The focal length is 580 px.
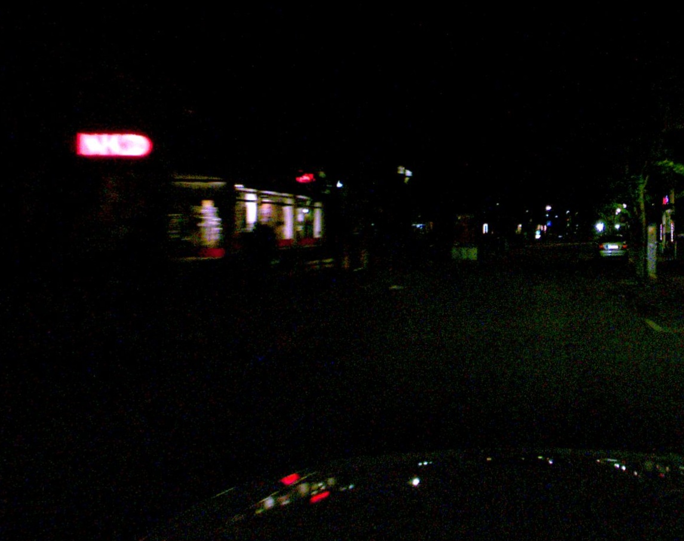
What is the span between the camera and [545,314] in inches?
409

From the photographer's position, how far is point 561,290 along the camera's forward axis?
1454cm

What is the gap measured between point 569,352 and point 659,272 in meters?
15.2

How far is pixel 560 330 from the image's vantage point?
8564mm

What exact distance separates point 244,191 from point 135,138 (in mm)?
5439

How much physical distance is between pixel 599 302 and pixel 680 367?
246 inches

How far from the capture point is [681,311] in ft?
32.9

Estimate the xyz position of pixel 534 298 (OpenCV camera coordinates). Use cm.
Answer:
(440, 69, 1265)

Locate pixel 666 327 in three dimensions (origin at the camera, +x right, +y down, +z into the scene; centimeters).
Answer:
(514, 97, 836)

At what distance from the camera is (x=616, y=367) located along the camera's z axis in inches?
242

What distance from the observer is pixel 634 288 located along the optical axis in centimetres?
1428

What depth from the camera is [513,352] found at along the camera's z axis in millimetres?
7198

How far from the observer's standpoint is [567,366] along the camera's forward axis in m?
6.19

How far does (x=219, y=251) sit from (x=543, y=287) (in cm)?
1305

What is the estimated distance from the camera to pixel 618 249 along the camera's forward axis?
26.8 metres

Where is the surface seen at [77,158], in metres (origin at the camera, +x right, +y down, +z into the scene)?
(-7.50, -3.41, 20.12)
